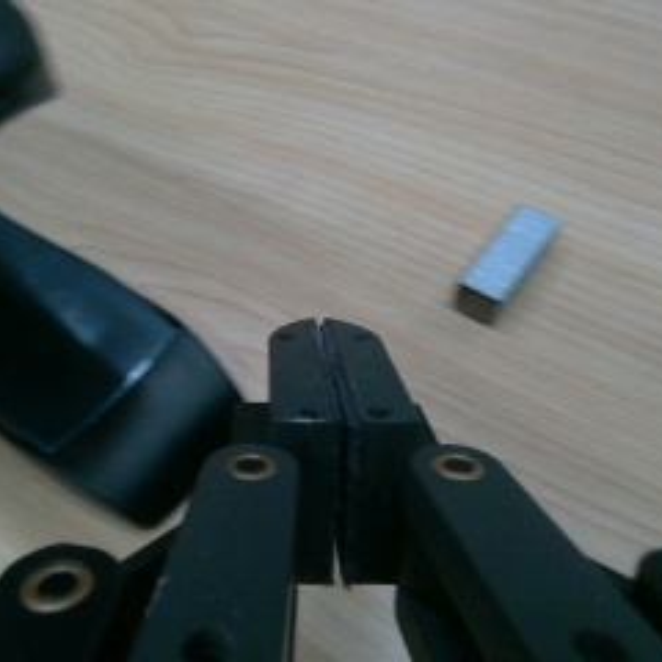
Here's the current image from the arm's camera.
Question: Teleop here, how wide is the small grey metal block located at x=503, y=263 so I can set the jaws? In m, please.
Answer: 0.013 m.

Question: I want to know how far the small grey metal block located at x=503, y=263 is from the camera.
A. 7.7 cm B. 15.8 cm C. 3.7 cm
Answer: B

